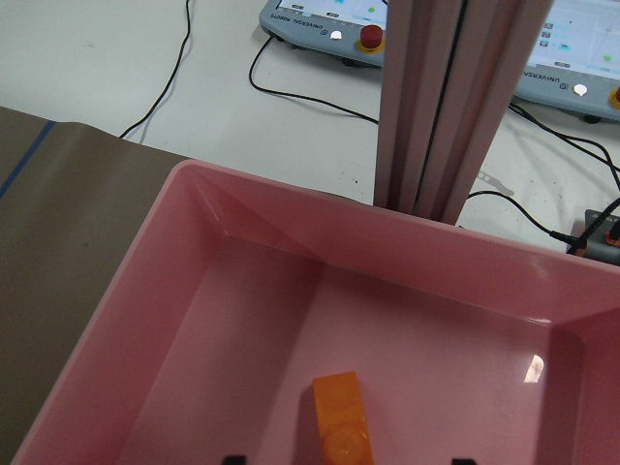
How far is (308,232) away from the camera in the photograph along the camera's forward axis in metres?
0.342

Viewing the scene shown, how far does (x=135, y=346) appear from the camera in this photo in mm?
313

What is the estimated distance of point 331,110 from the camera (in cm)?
58.8

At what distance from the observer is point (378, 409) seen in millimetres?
324

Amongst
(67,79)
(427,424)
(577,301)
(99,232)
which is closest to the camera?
(577,301)

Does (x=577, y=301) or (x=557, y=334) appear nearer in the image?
(x=577, y=301)

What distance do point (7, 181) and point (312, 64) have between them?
400 mm

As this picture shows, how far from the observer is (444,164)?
0.867ft

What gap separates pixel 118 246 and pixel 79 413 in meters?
0.170

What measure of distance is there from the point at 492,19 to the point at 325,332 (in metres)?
0.248

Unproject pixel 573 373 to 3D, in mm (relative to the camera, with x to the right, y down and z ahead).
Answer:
(189, 102, 321)

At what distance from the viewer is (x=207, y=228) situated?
37.0cm

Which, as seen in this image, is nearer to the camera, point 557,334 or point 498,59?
point 498,59

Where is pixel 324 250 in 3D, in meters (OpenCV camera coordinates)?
(0.010, 0.016, 0.360)

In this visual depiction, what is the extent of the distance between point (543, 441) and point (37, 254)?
44.3 cm

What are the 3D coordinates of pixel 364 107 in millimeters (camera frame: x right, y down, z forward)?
(70, -162, 585)

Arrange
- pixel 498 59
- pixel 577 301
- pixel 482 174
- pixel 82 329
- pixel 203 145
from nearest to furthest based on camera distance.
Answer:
pixel 498 59, pixel 577 301, pixel 82 329, pixel 482 174, pixel 203 145

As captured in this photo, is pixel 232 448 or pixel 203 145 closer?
pixel 232 448

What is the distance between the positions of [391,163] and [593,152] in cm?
37.1

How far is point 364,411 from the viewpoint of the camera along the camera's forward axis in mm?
325

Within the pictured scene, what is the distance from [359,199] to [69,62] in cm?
50.4

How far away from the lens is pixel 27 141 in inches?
18.73

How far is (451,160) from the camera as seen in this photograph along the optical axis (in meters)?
0.261
